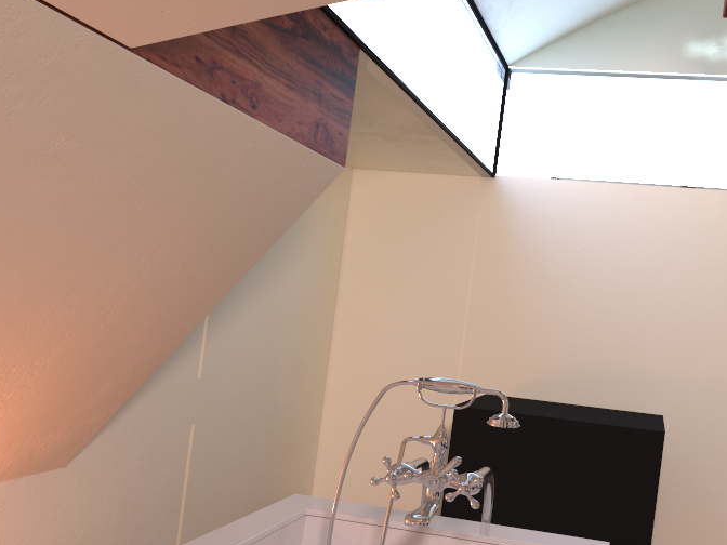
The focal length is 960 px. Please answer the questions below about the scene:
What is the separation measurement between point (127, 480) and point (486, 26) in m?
2.62

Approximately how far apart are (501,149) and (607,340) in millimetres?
1177

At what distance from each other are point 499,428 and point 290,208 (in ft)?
5.42

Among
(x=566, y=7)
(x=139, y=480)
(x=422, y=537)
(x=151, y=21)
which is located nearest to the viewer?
(x=151, y=21)

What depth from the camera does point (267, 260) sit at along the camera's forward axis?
4.40 m

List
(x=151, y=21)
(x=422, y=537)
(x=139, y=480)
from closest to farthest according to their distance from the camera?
(x=151, y=21), (x=422, y=537), (x=139, y=480)

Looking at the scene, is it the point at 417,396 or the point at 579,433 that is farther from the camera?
the point at 417,396

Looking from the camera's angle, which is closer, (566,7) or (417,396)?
(566,7)

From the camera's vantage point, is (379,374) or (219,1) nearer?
(219,1)

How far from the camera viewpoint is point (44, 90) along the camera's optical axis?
1.62 m

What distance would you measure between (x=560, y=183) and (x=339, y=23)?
2669mm

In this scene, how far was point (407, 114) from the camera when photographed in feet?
12.3

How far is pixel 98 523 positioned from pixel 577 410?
2.18m

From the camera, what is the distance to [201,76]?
6.45 feet

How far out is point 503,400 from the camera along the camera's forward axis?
203 centimetres

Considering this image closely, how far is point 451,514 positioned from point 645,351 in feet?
4.97

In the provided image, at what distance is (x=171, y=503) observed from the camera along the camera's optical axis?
3.77 m

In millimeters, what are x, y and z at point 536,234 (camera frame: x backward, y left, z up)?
(-5085, -922, 205)

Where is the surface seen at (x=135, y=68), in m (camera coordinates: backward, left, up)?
(-1.75, 0.41, 0.36)

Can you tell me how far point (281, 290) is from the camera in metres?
4.60

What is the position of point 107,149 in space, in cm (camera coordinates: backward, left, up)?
(-188, 49, 23)

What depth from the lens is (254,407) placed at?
14.6 ft

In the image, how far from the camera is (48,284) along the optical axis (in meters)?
2.10
